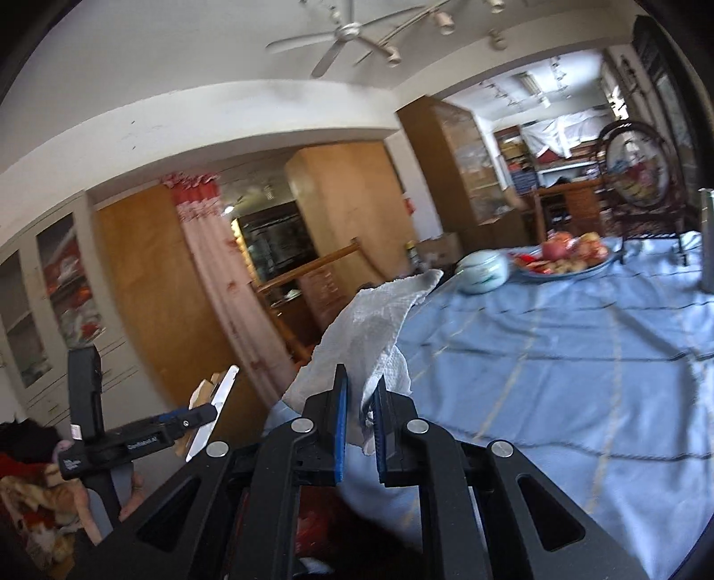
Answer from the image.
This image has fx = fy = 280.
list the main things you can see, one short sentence A gripper holding a white cloth or tissue, a table with a blue cover, a plate of fruit, wooden cabinets, a pink curtain, a ceiling fan and another hand-held device on the left.
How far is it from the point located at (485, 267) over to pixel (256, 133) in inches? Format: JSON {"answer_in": 64.0}
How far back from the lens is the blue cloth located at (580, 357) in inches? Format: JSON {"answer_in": 11.5}
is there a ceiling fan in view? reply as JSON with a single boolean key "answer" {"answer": true}
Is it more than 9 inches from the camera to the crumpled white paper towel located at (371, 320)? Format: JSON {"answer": false}
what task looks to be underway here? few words Picking up or moving a white cloth or tissue, possibly to wipe the table.
